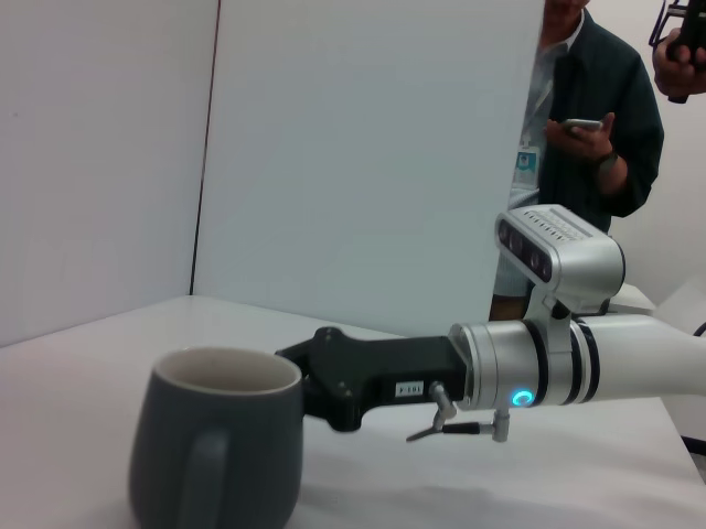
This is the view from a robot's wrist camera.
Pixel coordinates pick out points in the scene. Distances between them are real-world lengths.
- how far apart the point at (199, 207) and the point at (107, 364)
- 12.1 inches
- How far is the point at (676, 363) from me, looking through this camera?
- 16.2 inches
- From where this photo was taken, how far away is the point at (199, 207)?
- 34.2 inches
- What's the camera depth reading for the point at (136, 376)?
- 23.2 inches
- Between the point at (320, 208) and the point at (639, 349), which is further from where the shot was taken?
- The point at (320, 208)
